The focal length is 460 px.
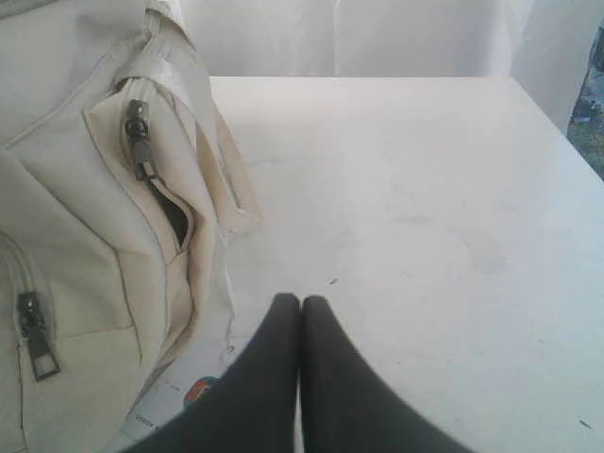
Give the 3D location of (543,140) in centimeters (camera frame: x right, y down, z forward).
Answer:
(26.0, -7.0, 50.3)

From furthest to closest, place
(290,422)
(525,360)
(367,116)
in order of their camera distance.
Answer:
(367,116), (525,360), (290,422)

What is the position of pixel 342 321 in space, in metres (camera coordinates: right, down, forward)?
(0.028, 0.078, 0.313)

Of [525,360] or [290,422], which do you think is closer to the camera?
[290,422]

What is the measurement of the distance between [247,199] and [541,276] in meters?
0.242

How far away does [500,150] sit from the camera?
490mm

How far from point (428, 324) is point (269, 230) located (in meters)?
0.153

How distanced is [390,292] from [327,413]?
0.274m

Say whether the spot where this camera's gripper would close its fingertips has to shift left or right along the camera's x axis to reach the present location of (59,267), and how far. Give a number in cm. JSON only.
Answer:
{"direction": "left", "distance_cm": 10.2}

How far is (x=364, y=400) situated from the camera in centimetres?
7.3

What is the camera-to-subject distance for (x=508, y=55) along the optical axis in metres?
0.667

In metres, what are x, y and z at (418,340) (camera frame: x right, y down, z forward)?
(0.075, 0.086, 0.299)

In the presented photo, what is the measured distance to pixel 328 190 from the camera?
44.4 centimetres

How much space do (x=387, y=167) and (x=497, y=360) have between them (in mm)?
232

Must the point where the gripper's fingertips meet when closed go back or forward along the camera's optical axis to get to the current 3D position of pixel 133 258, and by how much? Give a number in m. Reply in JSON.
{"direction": "forward", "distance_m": 0.087}

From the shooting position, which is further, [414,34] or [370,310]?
[414,34]

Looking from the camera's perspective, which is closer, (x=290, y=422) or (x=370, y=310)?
(x=290, y=422)

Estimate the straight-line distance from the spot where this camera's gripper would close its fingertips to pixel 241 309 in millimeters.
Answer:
215

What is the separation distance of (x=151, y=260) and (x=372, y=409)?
161 millimetres

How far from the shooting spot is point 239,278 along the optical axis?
0.351m

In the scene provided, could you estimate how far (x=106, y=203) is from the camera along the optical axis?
198mm

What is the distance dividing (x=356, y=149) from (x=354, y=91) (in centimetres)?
16.6

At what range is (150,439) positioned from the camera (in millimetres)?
60

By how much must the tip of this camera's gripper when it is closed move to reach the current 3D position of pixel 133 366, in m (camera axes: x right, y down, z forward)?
(-0.075, 0.041, 0.092)

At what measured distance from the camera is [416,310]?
319 millimetres

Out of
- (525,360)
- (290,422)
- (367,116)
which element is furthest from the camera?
(367,116)

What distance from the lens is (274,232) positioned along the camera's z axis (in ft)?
1.294
